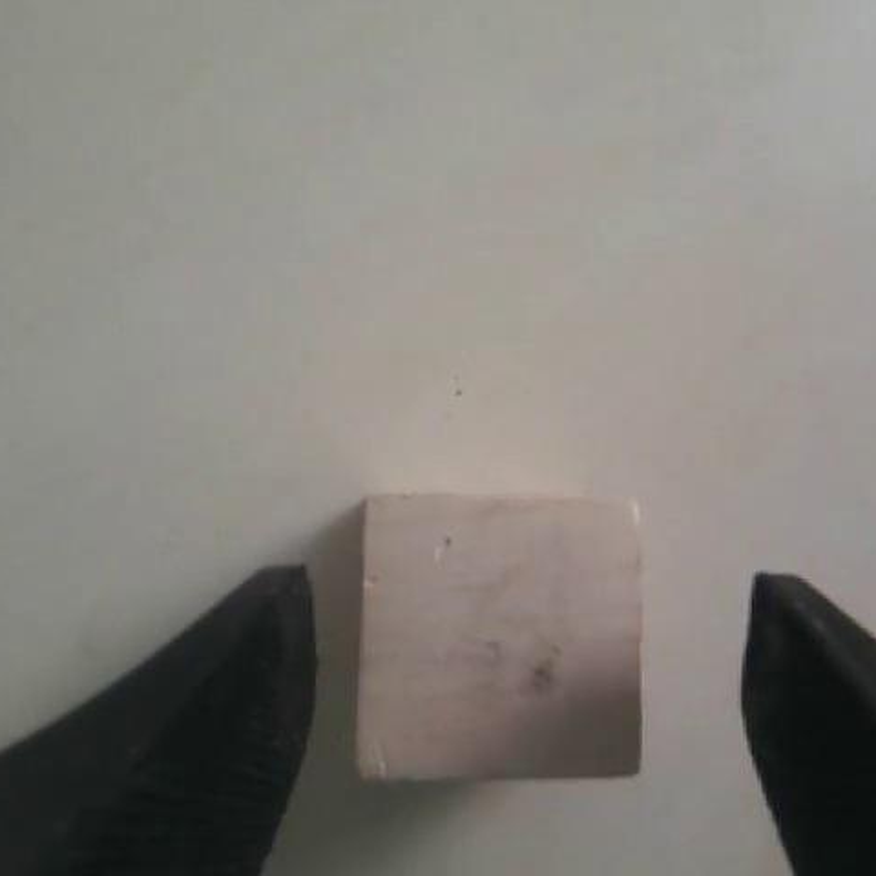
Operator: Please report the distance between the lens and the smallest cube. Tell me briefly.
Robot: Roughly 12.3 cm from the viewpoint.
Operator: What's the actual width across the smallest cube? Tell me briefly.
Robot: Maybe 3.8 cm.
